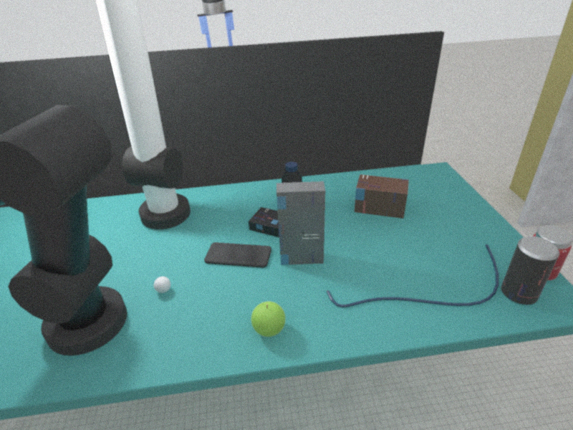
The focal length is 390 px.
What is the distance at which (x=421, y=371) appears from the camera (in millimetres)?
1343

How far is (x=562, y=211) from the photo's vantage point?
1.934 metres

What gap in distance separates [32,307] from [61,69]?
0.746 m

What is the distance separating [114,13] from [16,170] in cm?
43.2

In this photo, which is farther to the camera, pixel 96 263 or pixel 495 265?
pixel 495 265

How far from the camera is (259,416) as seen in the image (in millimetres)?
1239

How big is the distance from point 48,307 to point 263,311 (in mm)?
354

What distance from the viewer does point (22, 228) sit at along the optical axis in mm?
1028

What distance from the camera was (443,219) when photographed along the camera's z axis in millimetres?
992

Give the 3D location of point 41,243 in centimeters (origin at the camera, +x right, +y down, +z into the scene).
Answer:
(-36.0, 4.2, 58.1)

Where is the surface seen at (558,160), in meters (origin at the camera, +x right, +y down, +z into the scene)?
(1.209, -0.240, 1.755)

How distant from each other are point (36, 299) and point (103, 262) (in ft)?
0.373

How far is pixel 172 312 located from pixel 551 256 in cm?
70.1

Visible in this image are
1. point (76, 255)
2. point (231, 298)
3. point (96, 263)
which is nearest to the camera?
point (76, 255)

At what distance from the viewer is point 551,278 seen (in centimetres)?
79.9

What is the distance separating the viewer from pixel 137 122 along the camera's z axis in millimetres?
870

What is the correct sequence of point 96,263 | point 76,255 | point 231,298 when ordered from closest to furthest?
point 76,255, point 96,263, point 231,298

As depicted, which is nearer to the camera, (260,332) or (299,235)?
(260,332)

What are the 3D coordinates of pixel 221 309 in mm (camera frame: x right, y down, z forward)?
(-128, 186, 779)

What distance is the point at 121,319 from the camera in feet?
2.431

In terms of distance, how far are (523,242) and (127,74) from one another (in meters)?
0.841

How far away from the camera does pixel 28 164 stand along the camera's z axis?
0.473m
